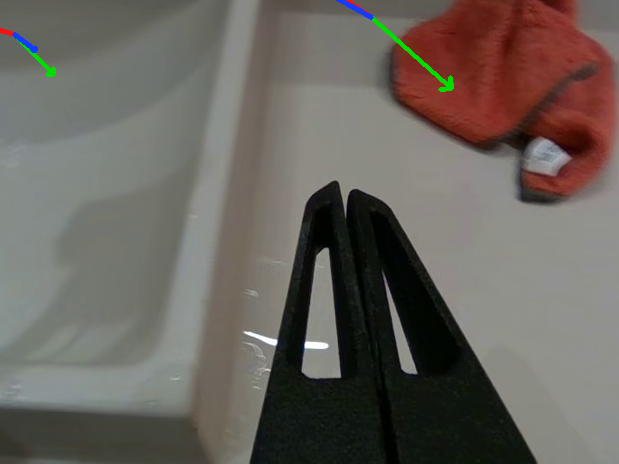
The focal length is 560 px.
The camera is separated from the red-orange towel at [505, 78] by 29.3cm.
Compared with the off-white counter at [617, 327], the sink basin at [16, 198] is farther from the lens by 8.7cm.
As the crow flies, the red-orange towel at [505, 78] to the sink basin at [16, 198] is 29.5cm.
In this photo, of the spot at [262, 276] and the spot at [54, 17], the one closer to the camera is the spot at [262, 276].
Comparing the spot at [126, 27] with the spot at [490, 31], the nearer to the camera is the spot at [490, 31].
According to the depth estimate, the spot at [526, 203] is 28.9cm from the camera.
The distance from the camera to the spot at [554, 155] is 28.9cm.
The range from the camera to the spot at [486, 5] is 30.1cm.
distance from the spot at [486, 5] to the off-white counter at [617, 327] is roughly 18.1cm
